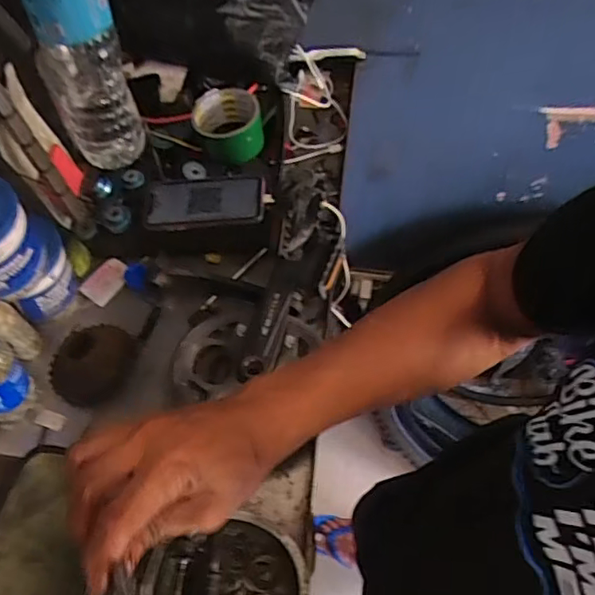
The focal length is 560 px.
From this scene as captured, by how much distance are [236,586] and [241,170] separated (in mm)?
505

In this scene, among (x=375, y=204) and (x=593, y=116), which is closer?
(x=593, y=116)

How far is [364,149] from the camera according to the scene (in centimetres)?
114.3

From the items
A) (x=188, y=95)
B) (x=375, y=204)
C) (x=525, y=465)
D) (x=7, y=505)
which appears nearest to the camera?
(x=525, y=465)

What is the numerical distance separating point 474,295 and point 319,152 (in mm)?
498

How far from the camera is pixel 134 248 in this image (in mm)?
735

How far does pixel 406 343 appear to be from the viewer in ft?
1.326

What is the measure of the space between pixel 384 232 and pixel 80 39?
809mm

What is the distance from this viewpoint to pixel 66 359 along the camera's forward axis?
0.601m

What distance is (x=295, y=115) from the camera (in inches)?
34.49

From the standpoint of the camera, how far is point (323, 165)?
2.798ft

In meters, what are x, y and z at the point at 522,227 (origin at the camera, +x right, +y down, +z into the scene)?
(0.454, -0.133, 1.228)

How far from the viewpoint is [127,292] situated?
709 mm

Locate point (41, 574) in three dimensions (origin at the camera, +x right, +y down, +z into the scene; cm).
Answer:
(-25.6, 27.7, 50.6)

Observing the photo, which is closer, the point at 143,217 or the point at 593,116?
the point at 143,217

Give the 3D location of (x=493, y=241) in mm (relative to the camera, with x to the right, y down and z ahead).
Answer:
(413, -109, 1271)

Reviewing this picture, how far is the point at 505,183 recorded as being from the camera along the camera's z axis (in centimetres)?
116.0

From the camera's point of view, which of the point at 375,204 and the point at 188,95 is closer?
the point at 188,95

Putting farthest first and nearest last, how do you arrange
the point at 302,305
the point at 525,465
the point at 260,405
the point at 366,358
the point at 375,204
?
the point at 375,204, the point at 302,305, the point at 366,358, the point at 260,405, the point at 525,465

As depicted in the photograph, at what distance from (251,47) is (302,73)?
14.9cm

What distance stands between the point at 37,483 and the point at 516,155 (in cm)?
97.3

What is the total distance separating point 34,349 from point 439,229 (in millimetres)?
910

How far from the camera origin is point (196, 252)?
0.741 m
